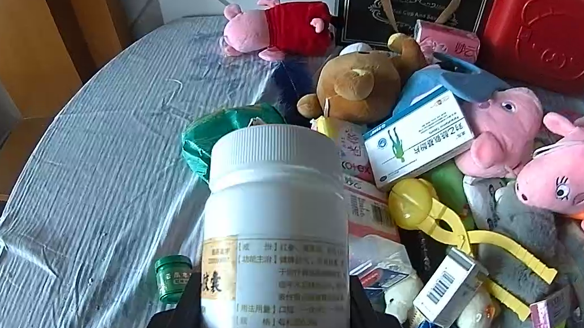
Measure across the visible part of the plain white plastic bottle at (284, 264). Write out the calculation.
True size: about 4.1 cm
Endpoints: (201, 264), (347, 264)
Size in pixels = 347 - 201 = 146 px
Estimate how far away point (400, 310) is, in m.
0.30
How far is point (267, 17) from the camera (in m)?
0.55
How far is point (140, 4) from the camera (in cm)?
70.5
